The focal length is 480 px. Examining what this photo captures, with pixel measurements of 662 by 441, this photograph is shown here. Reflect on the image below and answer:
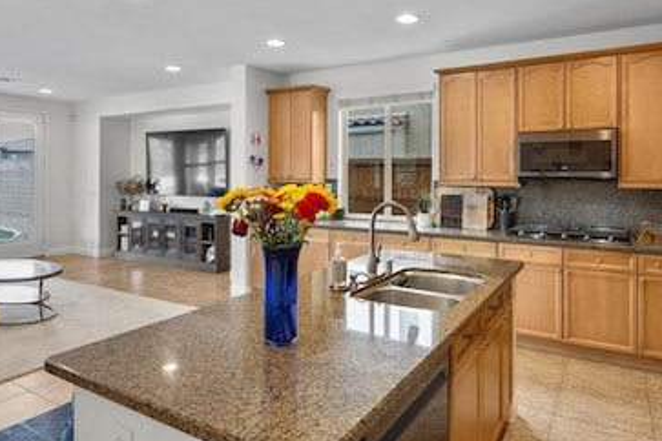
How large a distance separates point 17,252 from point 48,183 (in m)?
1.17

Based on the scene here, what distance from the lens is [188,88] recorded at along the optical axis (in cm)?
685

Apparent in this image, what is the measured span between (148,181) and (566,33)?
21.6ft

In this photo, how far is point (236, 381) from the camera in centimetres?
130

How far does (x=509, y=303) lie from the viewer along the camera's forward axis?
2.60m

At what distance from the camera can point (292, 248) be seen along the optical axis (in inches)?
56.4

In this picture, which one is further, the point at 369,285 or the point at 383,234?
the point at 383,234

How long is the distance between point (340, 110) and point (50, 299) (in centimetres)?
380

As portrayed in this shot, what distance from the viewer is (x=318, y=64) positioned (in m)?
5.23

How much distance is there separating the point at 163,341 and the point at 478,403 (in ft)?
4.39

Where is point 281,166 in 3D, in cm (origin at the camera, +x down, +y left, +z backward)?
(-66, 57, -559)

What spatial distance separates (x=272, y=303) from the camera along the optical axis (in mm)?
1520

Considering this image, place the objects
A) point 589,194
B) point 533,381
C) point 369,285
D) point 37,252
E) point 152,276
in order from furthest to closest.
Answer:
point 37,252 > point 152,276 > point 589,194 > point 533,381 > point 369,285

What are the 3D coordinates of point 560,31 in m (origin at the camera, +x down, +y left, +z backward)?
(-1.64, -1.99, -3.92)

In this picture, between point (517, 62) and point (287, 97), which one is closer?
point (517, 62)

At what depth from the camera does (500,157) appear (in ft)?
13.9

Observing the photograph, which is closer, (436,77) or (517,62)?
(517,62)

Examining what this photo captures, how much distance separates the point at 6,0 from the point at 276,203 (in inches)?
128

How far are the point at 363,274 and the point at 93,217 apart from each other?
23.2 feet

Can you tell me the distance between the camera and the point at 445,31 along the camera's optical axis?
3.97 meters

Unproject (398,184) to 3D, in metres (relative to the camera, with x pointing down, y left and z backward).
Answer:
(-0.42, -0.75, -5.24)

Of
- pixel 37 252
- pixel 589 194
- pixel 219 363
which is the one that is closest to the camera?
pixel 219 363

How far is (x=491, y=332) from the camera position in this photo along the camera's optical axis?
7.30 feet
